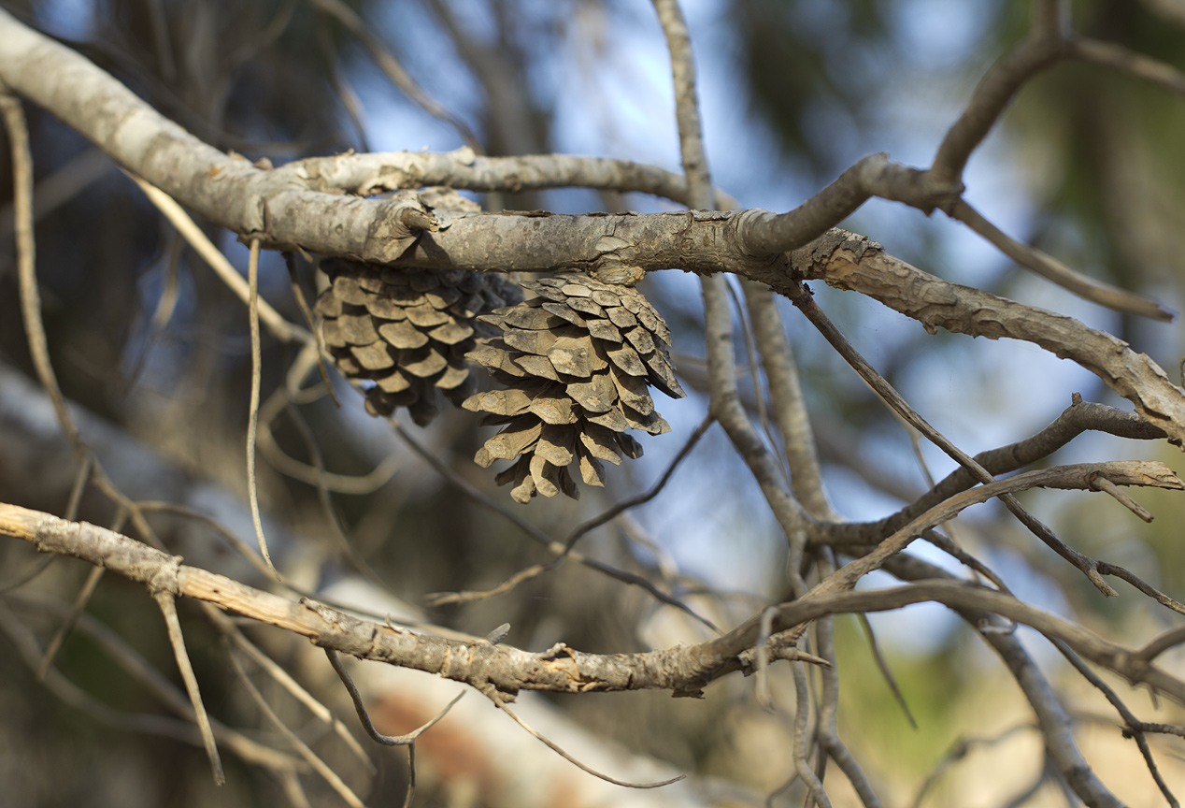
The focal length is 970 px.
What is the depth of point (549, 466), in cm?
32.3
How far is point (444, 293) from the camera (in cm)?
37.2
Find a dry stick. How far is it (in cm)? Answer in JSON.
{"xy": [256, 402], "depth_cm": 31.4}
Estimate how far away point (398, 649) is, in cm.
28.8
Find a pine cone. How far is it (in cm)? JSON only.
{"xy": [573, 383], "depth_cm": 31.3}
